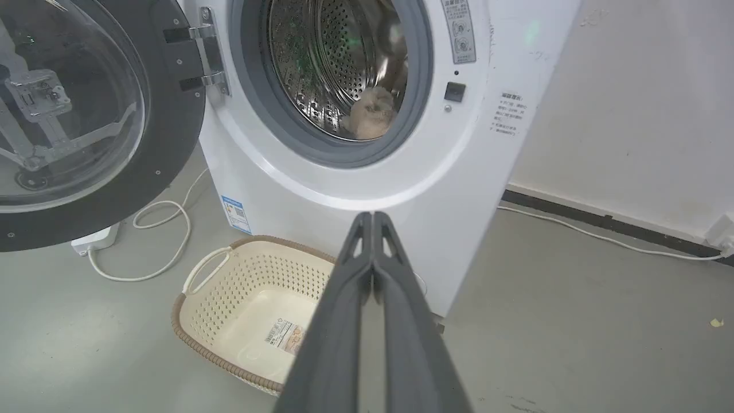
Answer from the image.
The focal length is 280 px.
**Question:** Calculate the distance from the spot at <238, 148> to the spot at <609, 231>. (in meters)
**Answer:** 1.079 meters

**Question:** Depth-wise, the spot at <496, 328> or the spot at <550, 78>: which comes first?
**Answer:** The spot at <550, 78>

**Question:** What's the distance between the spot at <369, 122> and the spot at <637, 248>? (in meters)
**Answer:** 0.889 meters

